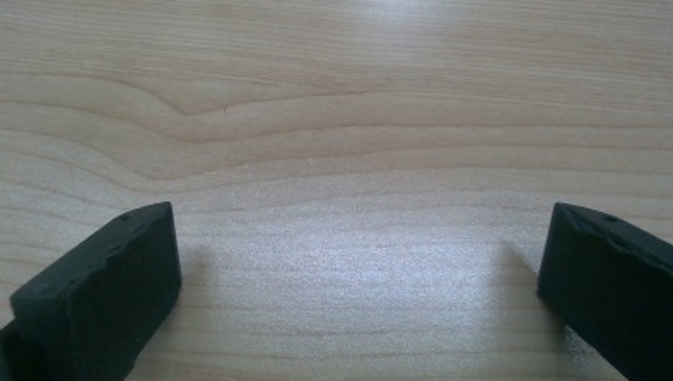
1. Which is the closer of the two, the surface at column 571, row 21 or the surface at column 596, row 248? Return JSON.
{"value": "surface at column 596, row 248"}
